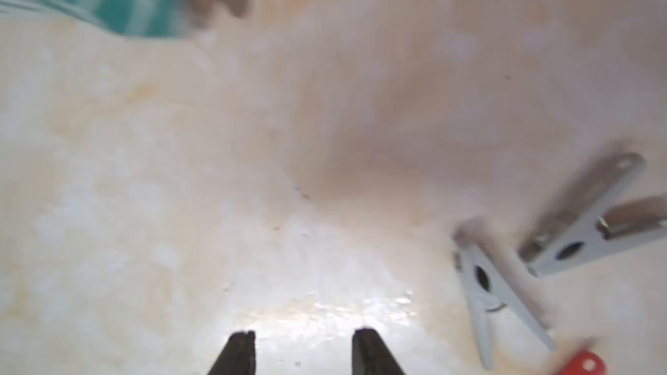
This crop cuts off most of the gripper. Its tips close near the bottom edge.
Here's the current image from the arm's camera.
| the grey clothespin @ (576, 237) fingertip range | 124mm. |
